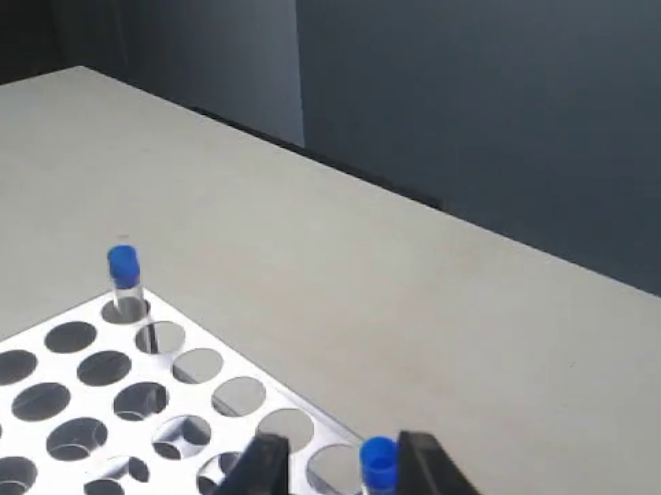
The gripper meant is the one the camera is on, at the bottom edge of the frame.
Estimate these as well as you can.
What's the distance from the claw tips to the blue-capped tube at (380, 449)? Measure in cm.
6.5 cm
